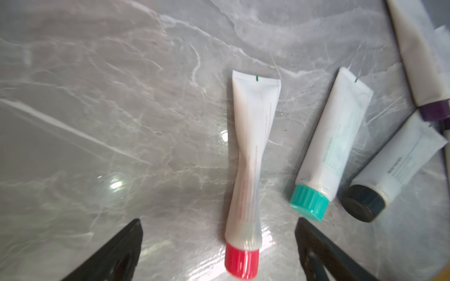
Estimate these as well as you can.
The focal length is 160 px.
- fingertips → the teal-capped tube at (x=333, y=136): 0.141 metres.
- the black-capped tube at (x=394, y=168) depth from viewpoint: 0.160 metres.
- the black-capped tube at (x=394, y=168) horizontal side vs hand: Right.
